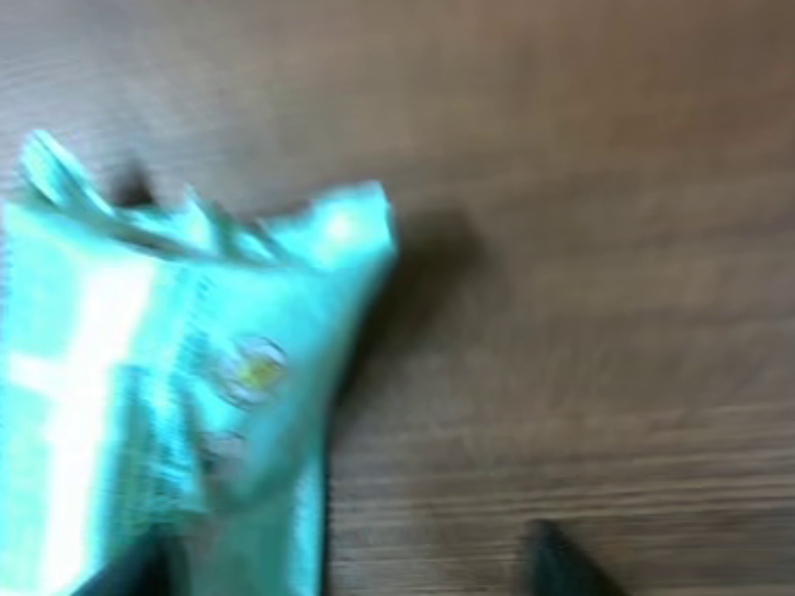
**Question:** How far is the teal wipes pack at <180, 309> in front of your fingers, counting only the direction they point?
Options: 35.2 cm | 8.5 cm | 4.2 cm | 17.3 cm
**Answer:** 4.2 cm

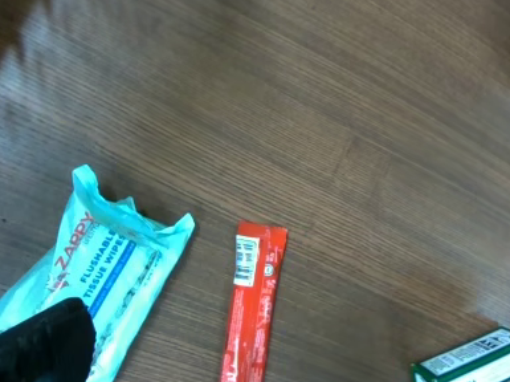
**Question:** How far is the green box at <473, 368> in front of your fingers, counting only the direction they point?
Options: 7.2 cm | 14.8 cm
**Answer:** 14.8 cm

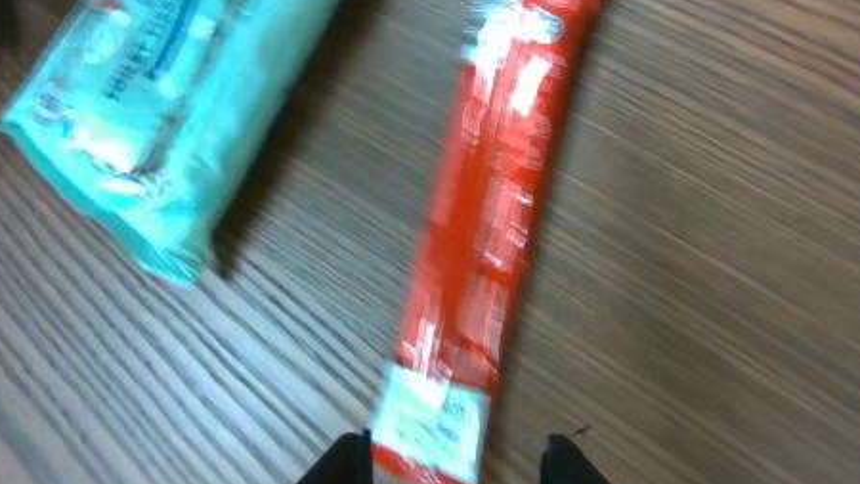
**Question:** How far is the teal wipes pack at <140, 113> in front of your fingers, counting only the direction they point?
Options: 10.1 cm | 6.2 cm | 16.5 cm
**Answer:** 10.1 cm

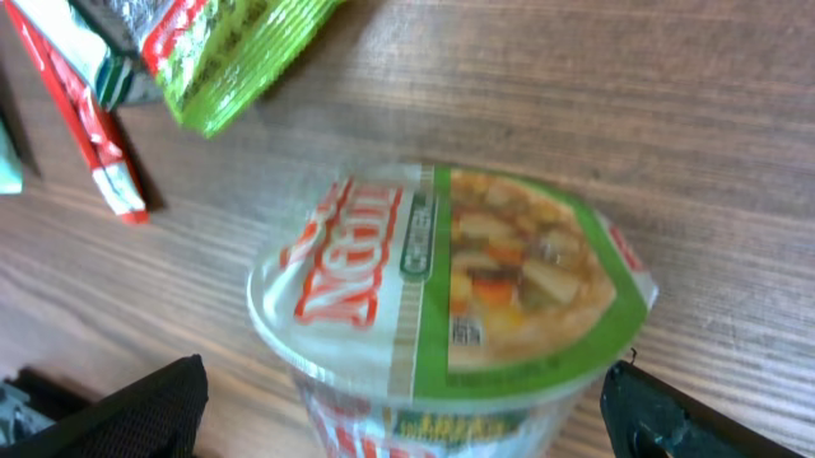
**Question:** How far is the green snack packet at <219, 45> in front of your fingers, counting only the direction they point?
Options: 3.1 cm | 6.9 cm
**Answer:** 6.9 cm

